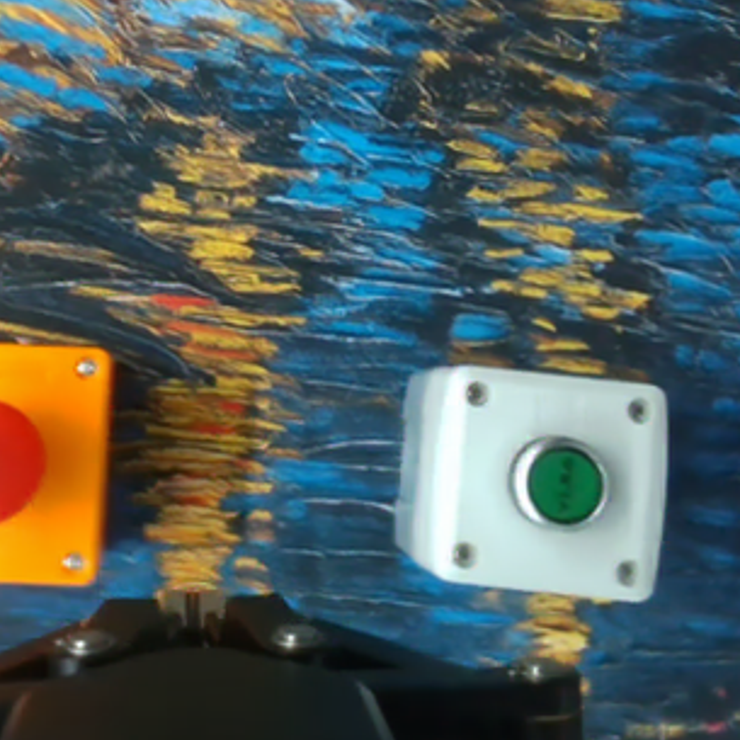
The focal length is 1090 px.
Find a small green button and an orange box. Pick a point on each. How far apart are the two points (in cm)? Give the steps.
Small green button: pixel (564, 479), depth ~ 34.5 cm
Orange box: pixel (42, 547), depth ~ 36.0 cm
Difference across the image ~ 16.8 cm
Depth difference = 36.0 - 34.5 = 1.5 cm
Distance = sqrt(difference across the image**2 + depth difference**2) = sqrt(16.8**2 + 1.5**2) = 16.9 cm
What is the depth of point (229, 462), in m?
0.428
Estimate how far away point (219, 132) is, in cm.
44.0
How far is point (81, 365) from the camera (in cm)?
37.0
